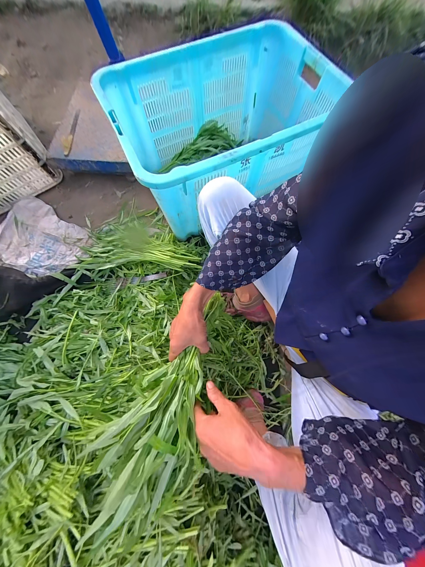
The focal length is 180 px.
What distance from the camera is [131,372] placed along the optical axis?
0.493 meters

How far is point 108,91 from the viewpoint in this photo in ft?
1.871

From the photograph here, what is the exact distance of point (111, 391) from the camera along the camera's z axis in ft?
1.533

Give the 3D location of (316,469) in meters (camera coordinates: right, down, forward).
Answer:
(0.124, 0.222, 0.216)

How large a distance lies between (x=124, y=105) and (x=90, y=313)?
72.7 cm

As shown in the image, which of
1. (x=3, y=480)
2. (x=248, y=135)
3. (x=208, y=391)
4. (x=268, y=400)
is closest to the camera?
(x=208, y=391)

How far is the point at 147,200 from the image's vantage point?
0.848 metres

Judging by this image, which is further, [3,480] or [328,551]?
[3,480]

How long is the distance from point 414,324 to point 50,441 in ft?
2.561

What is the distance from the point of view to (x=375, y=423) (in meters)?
0.279

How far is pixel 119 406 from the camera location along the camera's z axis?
44.8 cm

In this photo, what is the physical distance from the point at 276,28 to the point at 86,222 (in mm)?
1000

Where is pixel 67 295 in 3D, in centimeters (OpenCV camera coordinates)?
(-56.3, 4.5, 70.3)

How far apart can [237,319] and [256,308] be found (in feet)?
0.378

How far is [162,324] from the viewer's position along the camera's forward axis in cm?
61.6

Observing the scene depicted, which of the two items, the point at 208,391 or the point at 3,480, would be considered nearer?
the point at 208,391

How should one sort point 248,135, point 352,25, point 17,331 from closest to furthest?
point 17,331 < point 248,135 < point 352,25

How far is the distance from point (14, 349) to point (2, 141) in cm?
80.1

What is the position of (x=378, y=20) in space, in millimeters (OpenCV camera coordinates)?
(791, -1257, 865)

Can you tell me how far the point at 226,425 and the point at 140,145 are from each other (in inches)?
37.87

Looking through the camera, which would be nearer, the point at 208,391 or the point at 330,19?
the point at 208,391

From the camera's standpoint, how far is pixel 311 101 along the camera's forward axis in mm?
613

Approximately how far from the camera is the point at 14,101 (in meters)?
1.150
